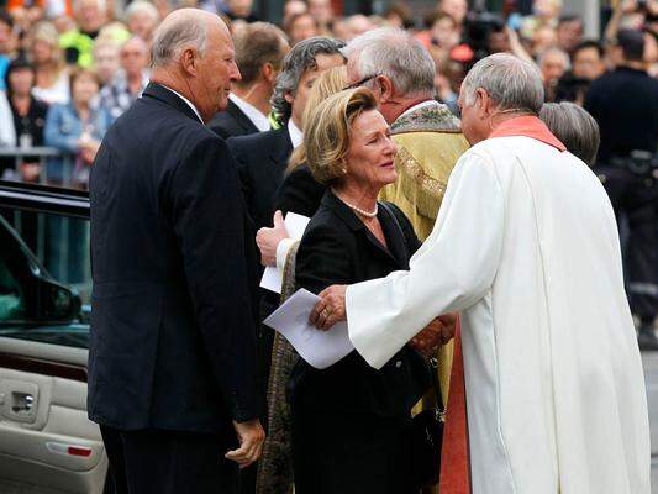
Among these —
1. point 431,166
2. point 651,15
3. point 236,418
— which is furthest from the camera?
point 651,15

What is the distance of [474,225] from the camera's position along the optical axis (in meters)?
9.45

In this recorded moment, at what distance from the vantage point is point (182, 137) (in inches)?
384

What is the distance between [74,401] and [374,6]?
133 ft

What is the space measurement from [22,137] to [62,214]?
1542cm

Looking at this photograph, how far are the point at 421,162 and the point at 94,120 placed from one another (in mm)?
16100

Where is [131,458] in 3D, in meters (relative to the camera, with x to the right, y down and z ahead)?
(-0.55, 0.59, 9.91)

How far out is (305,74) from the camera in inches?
525

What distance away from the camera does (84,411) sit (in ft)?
39.4

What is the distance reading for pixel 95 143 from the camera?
26875mm

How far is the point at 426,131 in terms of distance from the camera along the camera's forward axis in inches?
460

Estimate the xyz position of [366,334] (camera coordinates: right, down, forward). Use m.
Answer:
(0.10, 0.24, 9.78)

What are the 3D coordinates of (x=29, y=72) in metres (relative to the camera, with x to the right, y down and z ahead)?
(-2.35, -1.37, 27.92)

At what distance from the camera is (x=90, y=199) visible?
404 inches

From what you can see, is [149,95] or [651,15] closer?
[149,95]

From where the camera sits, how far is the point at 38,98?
2822cm

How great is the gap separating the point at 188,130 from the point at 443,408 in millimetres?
1711

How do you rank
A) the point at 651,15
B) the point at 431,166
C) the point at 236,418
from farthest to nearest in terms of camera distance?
the point at 651,15
the point at 431,166
the point at 236,418

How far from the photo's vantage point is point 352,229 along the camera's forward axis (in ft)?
33.7

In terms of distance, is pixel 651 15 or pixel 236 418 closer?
pixel 236 418

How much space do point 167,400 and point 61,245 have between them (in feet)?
34.5

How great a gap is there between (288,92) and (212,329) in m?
3.87
